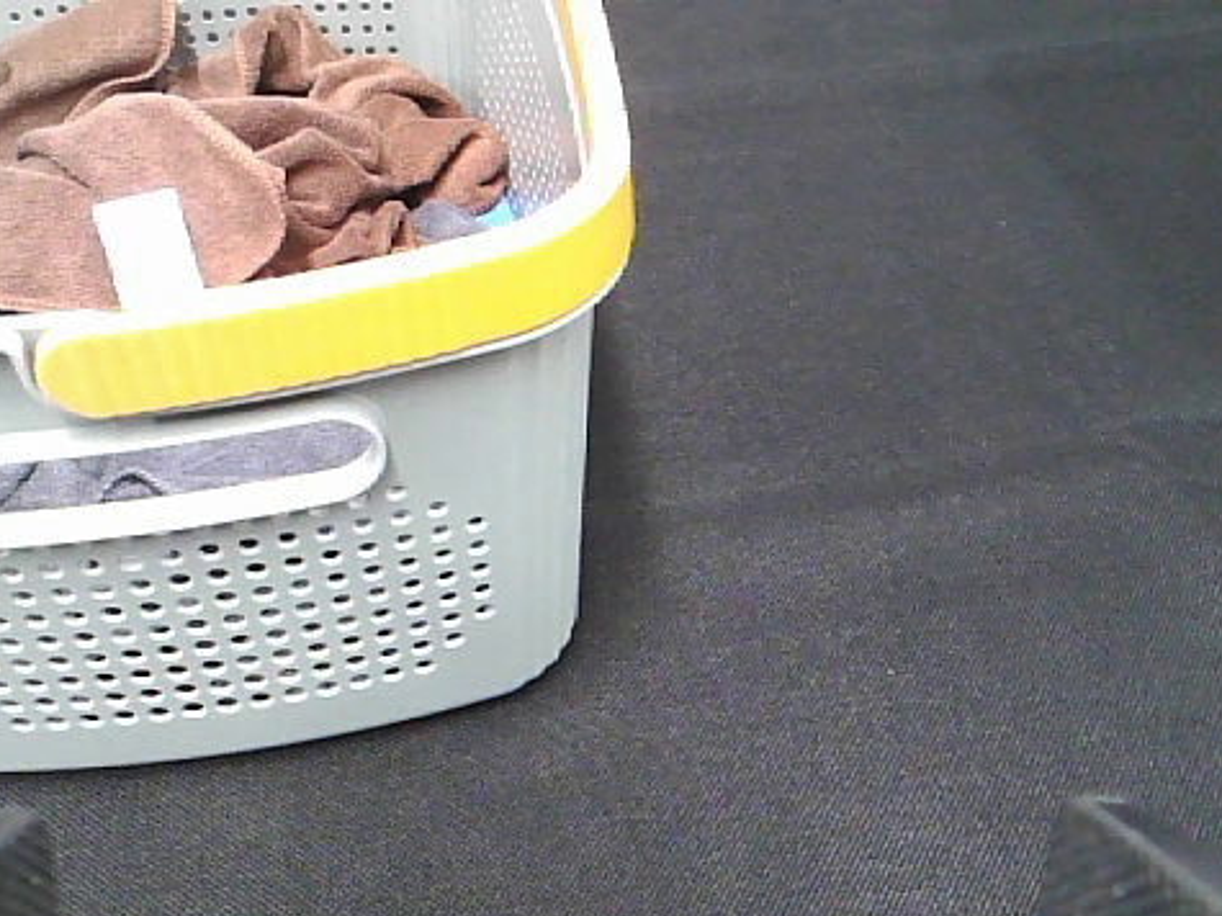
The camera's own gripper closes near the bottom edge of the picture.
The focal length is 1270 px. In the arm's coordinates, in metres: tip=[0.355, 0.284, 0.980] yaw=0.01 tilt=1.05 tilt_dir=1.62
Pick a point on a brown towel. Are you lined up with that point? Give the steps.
Brown towel: at (222, 155)
Going straight down, the gripper lands: below the image
Error right in the image ≈ -0.116 m
Error up in the image ≈ 0.327 m
Image right, in the arm's axes = (cos(yaw), sin(yaw)) = (cos(0.01), sin(0.01)) = (1.000, 0.010)
Image up, in the arm's axes = (-sin(yaw), cos(yaw)) = (-0.010, 1.000)
Move = error right * image right + error up * image up = -0.116 * (1.000, 0.010) + 0.327 * (-0.010, 1.000) = (-0.119, 0.326) m
Target = tip + move = (0.355, 0.284) + (-0.119, 0.326) = (0.236, 0.610) m
Distance to move = sqrt((-0.119)^2 + 0.326^2) = 0.347 m
Lined up (within 0.02 m)? 0.347 >= 0.02, so no
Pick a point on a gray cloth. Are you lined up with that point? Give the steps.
Gray cloth: at (165, 474)
Going straight down, the gripper lands: below the image
Error right in the image ≈ -0.123 m
Error up in the image ≈ 0.212 m
Image right, in the arm's axes = (cos(yaw), sin(yaw)) = (cos(0.01), sin(0.01)) = (1.000, 0.010)
Image up, in the arm's axes = (-sin(yaw), cos(yaw)) = (-0.010, 1.000)
Move = error right * image right + error up * image up = -0.123 * (1.000, 0.010) + 0.212 * (-0.010, 1.000) = (-0.125, 0.211) m
Target = tip + move = (0.355, 0.284) + (-0.125, 0.211) = (0.230, 0.495) m
Distance to move = sqrt((-0.125)^2 + 0.211^2) = 0.245 m
Lined up (within 0.02 m)? 0.245 >= 0.02, so no
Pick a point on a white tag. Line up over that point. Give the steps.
White tag: at (142, 250)
Going straight down, the gripper lands: below the image
Error right in the image ≈ -0.134 m
Error up in the image ≈ 0.281 m
Image right, in the arm's axes = (cos(yaw), sin(yaw)) = (cos(0.01), sin(0.01)) = (1.000, 0.010)
Image up, in the arm's axes = (-sin(yaw), cos(yaw)) = (-0.010, 1.000)
Move = error right * image right + error up * image up = -0.134 * (1.000, 0.010) + 0.281 * (-0.010, 1.000) = (-0.137, 0.280) m
Target = tip + move = (0.355, 0.284) + (-0.137, 0.280) = (0.218, 0.564) m
Distance to move = sqrt((-0.137)^2 + 0.280^2) = 0.312 m
Lined up already (within 0.02 m)? 0.312 >= 0.02, so no
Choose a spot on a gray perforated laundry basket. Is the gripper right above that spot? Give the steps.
Gray perforated laundry basket: at (222, 621)
Going straight down, the gripper lands: below the image
Error right in the image ≈ -0.101 m
Error up in the image ≈ 0.165 m
Image right, in the arm's axes = (cos(yaw), sin(yaw)) = (cos(0.01), sin(0.01)) = (1.000, 0.010)
Image up, in the arm's axes = (-sin(yaw), cos(yaw)) = (-0.010, 1.000)
Move = error right * image right + error up * image up = -0.101 * (1.000, 0.010) + 0.165 * (-0.010, 1.000) = (-0.103, 0.164) m
Target = tip + move = (0.355, 0.284) + (-0.103, 0.164) = (0.252, 0.448) m
Distance to move = sqrt((-0.103)^2 + 0.164^2) = 0.194 m
Lined up (within 0.02 m)? 0.194 >= 0.02, so no
